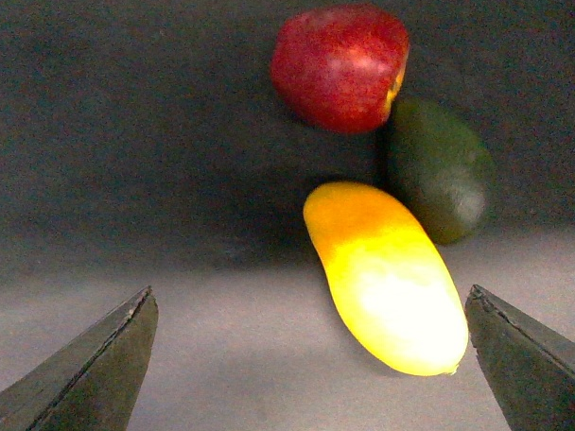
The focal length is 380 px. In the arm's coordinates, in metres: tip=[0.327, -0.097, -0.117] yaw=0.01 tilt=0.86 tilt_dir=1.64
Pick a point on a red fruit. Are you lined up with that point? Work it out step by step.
Red fruit: at (339, 64)
Going straight down, the gripper lands at: (297, 319)
Offset right in the picture ~ 0.023 m
Offset up in the picture ~ 0.136 m
Picture right, in the arm's axes = (cos(yaw), sin(yaw)) = (cos(0.01), sin(0.01)) = (1.000, 0.010)
Picture up, in the arm's axes = (-sin(yaw), cos(yaw)) = (-0.010, 1.000)
Move = offset right * picture right + offset up * picture up = 0.023 * (1.000, 0.010) + 0.136 * (-0.010, 1.000) = (0.022, 0.136) m
New position = tip + move = (0.327, -0.097) + (0.022, 0.136) = (0.349, 0.039) m
Length of the move = sqrt(0.022**2 + 0.136**2) = 0.138 m
Lined up (within 0.02 m)? 0.138 >= 0.02, so no
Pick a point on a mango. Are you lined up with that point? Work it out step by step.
Mango: at (395, 296)
Going straight down, the gripper lands at: (297, 319)
Offset right in the picture ~ 0.048 m
Offset up in the picture ~ 0.010 m
Picture right, in the arm's axes = (cos(yaw), sin(yaw)) = (cos(0.01), sin(0.01)) = (1.000, 0.010)
Picture up, in the arm's axes = (-sin(yaw), cos(yaw)) = (-0.010, 1.000)
Move = offset right * picture right + offset up * picture up = 0.048 * (1.000, 0.010) + 0.010 * (-0.010, 1.000) = (0.048, 0.010) m
New position = tip + move = (0.327, -0.097) + (0.048, 0.010) = (0.375, -0.087) m
Length of the move = sqrt(0.048**2 + 0.010**2) = 0.049 m
Lined up (within 0.02 m)? 0.049 >= 0.02, so no
